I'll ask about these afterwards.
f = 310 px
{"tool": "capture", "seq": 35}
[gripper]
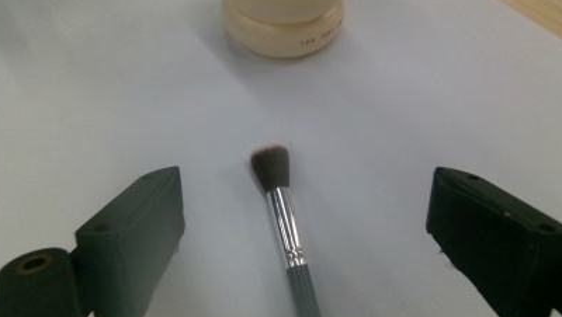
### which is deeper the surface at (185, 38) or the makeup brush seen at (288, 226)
the surface at (185, 38)

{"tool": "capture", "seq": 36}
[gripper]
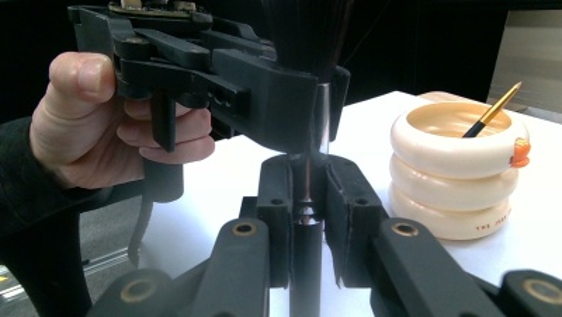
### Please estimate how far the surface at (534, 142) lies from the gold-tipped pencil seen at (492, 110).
19.0 cm

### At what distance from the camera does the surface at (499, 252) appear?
24.8 cm

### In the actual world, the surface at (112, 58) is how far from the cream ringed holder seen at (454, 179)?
23.8 cm

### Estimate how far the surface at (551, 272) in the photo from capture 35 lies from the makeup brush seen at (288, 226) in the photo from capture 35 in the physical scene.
12.7 cm

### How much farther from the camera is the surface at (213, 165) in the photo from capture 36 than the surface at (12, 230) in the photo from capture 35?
28.4 cm

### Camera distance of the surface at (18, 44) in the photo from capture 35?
25.5 cm

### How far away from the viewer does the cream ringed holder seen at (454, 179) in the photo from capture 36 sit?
23.5 cm

